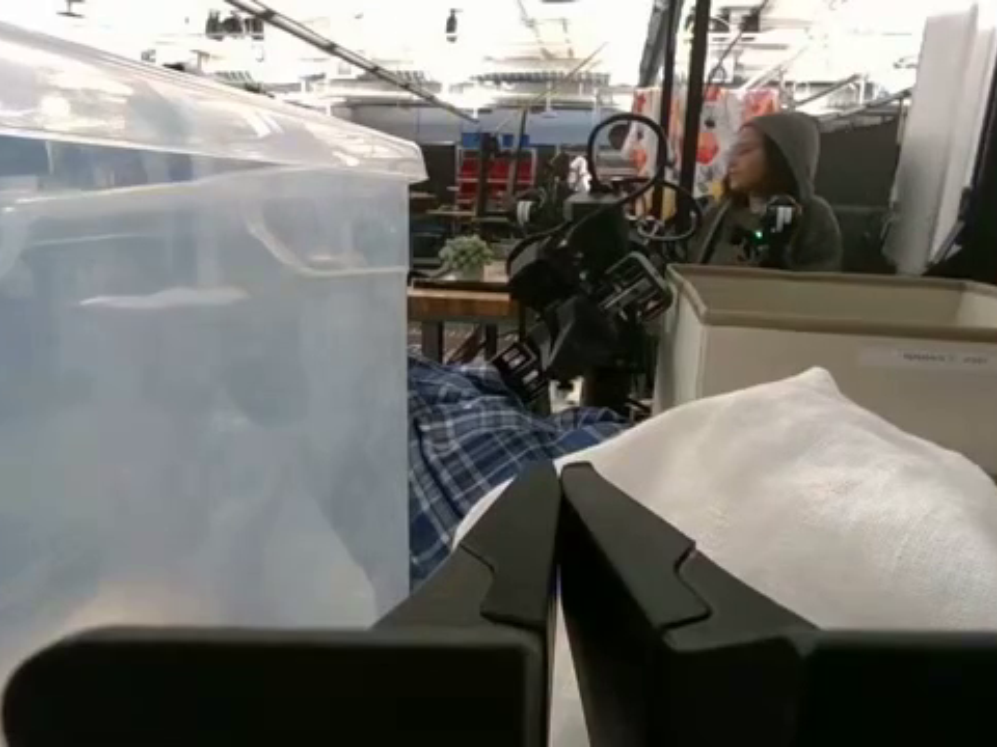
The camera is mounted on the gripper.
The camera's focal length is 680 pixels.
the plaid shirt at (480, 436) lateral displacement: Left by 26 mm.
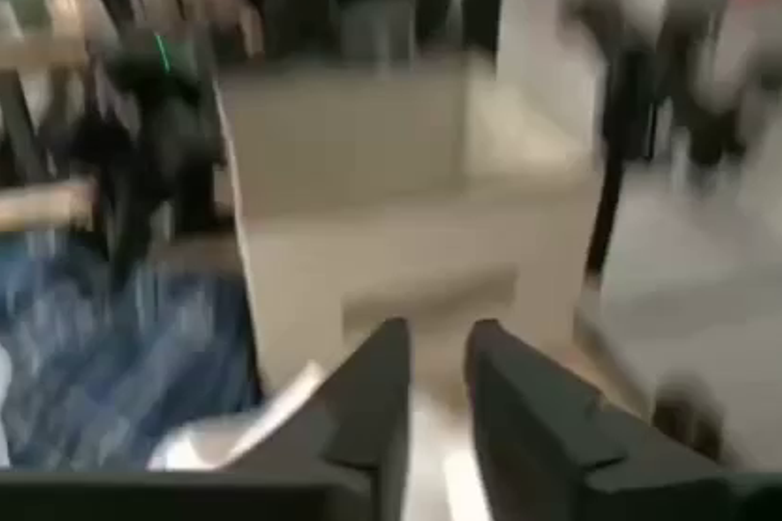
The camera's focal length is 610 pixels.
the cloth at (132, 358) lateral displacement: Left by 207 mm.
